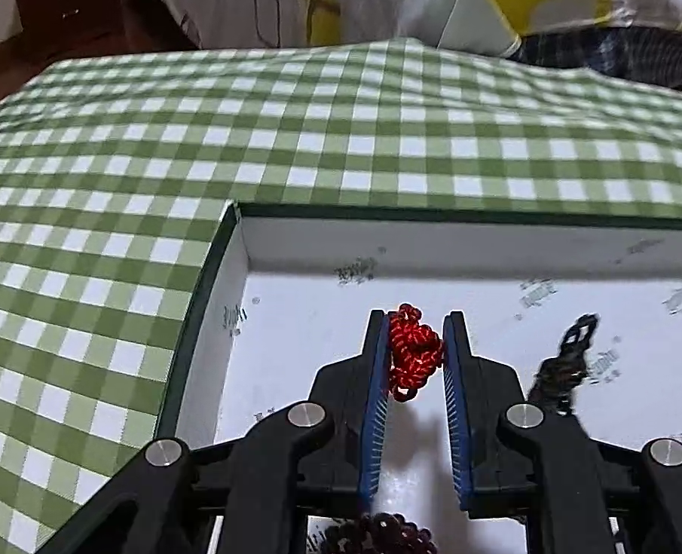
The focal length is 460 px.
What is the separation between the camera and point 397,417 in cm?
15.7

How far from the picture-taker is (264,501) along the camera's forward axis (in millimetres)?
61

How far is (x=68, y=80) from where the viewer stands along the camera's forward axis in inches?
14.86

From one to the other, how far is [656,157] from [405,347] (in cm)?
21.6

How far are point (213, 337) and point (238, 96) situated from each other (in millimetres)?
186

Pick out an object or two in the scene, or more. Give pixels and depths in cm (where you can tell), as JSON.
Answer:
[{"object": "shallow white tray", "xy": [298, 265], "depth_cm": 19.6}, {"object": "red knotted cord bracelet", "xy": [414, 356]}]

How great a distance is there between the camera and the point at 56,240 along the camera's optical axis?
21.6cm

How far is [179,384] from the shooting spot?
13.6cm

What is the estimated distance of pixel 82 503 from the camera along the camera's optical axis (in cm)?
13.7

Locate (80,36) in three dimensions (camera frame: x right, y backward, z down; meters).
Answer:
(-1.144, -1.535, -0.930)

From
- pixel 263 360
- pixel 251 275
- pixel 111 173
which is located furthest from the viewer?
pixel 111 173

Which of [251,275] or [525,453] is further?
[251,275]

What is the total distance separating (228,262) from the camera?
17.5 centimetres

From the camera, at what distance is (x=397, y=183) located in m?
0.234

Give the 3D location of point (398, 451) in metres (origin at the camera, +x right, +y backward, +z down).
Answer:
(0.017, -0.149, 0.060)

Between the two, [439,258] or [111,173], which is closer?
[439,258]

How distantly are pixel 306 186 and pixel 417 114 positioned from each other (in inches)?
3.40

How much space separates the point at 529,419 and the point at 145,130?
273 mm
